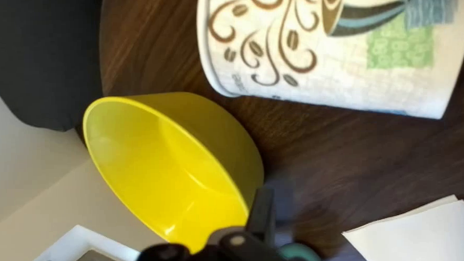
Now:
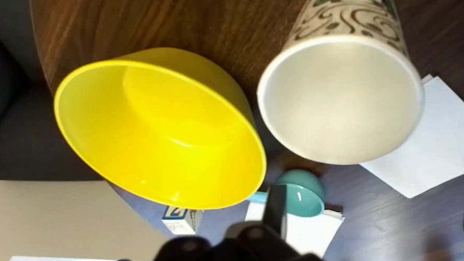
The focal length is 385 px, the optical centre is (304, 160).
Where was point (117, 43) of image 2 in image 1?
[161, 79]
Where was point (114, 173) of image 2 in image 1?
[124, 195]
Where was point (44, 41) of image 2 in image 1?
[106, 62]
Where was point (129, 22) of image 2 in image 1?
[172, 63]
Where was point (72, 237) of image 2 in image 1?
[128, 224]
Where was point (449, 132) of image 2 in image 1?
out of view
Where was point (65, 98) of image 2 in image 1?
[93, 118]
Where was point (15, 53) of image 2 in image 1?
hidden
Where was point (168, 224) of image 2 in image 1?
hidden
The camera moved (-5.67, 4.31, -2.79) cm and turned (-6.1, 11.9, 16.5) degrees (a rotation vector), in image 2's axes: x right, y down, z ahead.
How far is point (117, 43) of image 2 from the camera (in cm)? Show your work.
Match in image 1: (161, 79)
Lens distortion: small
Corrected for the turn = (161, 79) rotated by (6.1, -11.9, -16.5) degrees = (30, 87)
Parallax in x = 30 − 117 = -87 px
Pixels from centre = 30 − 304 = -274 px
Depth = (focal length × move right − pixels from centre × move ahead) / parallax = (385 × (-5.67) − (-274) × (-2.79)) / (-87) = (-2182.95 − 764.46) / (-87) = -2947.41 / (-87) = 33.9 cm
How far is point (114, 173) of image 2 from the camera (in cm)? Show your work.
Match in image 1: (124, 195)
Lens distortion: small
Corrected for the turn = (124, 195) rotated by (6.1, -11.9, -16.5) degrees = (33, 224)
Parallax in x = 33 − 114 = -81 px
Pixels from centre = 33 − 304 = -271 px
Depth = (focal length × move right − pixels from centre × move ahead) / parallax = (385 × (-5.67) − (-271) × (-2.79)) / (-81) = (-2182.95 − 756.09) / (-81) = -2939.04 / (-81) = 36.3 cm
